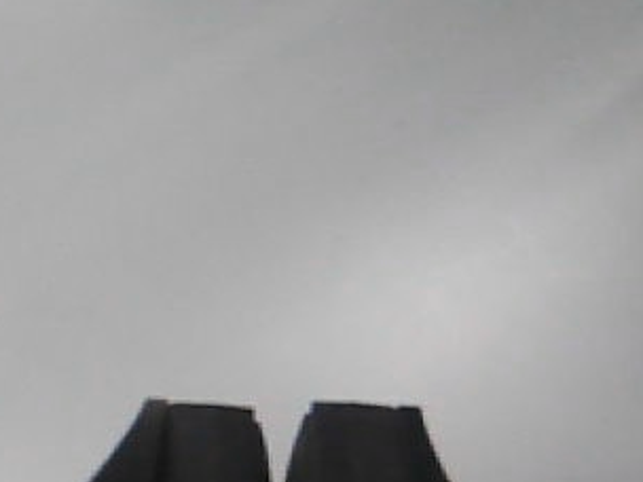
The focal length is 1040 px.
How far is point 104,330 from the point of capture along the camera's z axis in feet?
3.71

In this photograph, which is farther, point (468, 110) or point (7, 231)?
point (468, 110)

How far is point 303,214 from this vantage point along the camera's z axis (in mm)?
1222

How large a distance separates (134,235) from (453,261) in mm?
367

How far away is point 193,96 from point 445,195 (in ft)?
1.10

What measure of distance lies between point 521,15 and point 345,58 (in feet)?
0.81

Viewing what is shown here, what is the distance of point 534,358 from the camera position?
3.800 ft

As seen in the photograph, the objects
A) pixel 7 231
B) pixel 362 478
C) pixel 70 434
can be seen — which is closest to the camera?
pixel 362 478

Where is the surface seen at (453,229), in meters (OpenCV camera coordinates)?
(0.152, -0.014, 1.231)

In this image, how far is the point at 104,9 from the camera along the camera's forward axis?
53.66 inches

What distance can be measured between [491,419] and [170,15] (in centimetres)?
66.1

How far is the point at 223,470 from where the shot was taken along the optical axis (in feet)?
0.37

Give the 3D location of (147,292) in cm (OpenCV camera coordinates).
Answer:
(-19.5, 5.7, 115.4)

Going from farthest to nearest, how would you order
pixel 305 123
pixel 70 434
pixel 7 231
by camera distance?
pixel 305 123 → pixel 7 231 → pixel 70 434

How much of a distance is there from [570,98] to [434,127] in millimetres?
185

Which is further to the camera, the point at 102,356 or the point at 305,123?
the point at 305,123

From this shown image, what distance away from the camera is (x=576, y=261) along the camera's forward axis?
1.23m

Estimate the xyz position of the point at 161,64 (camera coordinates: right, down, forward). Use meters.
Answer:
(-0.203, -0.225, 1.320)

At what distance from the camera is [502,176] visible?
1.28 meters

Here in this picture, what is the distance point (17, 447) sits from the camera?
1054 millimetres

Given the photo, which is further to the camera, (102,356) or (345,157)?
(345,157)

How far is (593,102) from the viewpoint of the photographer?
1.36 m

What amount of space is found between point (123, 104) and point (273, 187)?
0.724 ft
